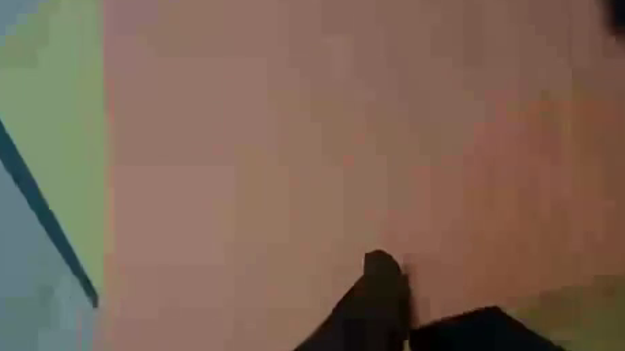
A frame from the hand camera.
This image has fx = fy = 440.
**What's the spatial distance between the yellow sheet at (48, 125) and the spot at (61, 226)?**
around 56 mm

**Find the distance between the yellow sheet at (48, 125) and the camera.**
around 243 mm

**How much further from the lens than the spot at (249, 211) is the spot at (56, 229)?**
around 89 mm

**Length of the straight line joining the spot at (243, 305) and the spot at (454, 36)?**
around 98 mm

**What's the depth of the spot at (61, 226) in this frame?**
around 225 mm

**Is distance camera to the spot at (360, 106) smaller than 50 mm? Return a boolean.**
false

